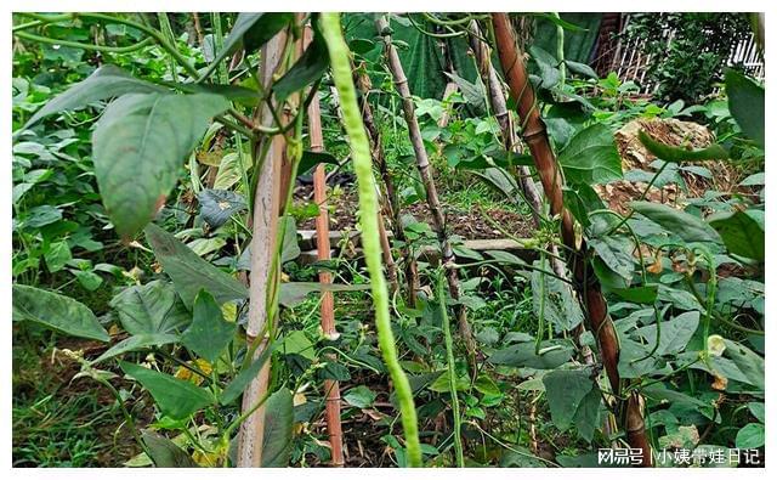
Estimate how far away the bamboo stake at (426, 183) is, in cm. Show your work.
Opposite edges: (381, 14), (473, 355)
Physical size ≈ 41.4 cm
Size in pixels = √((473 − 381)² + (355 − 14)²) = 353 px
Focal length ≈ 750 px
Depth = focal length × physical size / size in pixels = 750 × 41.4 / 353 = 88.0 cm
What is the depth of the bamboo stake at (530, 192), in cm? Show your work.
Opposite edges: (470, 23), (591, 363)
Physical size ≈ 35.6 cm
Size in pixels = √((591 − 470)² + (363 − 23)²) = 361 px
Depth = focal length × physical size / size in pixels = 750 × 35.6 / 361 = 74.0 cm
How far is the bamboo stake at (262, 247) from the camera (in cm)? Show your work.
Opposite edges: (276, 35), (251, 467)
Physical size ≈ 24.4 cm
Size in pixels = √((276 − 251)² + (467 − 35)²) = 433 px
Depth = focal length × physical size / size in pixels = 750 × 24.4 / 433 = 42.3 cm
